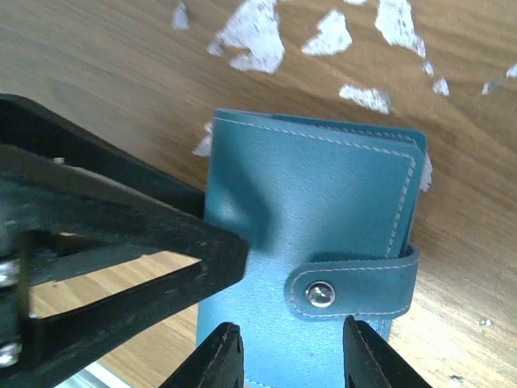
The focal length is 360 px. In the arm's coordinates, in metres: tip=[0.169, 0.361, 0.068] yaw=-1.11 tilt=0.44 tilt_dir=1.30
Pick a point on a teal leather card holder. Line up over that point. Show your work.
Teal leather card holder: at (319, 193)
Going straight down, the gripper lands at: (317, 306)
Offset right in the picture ≈ -0.001 m
Offset up in the picture ≈ 0.037 m
Picture right, in the arm's axes = (cos(yaw), sin(yaw)) = (cos(-1.11), sin(-1.11)) = (0.445, -0.896)
Picture up, in the arm's axes = (-sin(yaw), cos(yaw)) = (0.896, 0.445)
Move = offset right × picture right + offset up × picture up = -0.001 × (0.445, -0.896) + 0.037 × (0.896, 0.445) = (0.033, 0.017) m
Target = tip + move = (0.169, 0.361) + (0.033, 0.017) = (0.202, 0.378) m
Distance to move = √(0.033² + 0.017²) = 0.037 m
Lined up already (within 0.02 m)? 0.037 ≥ 0.02, so no
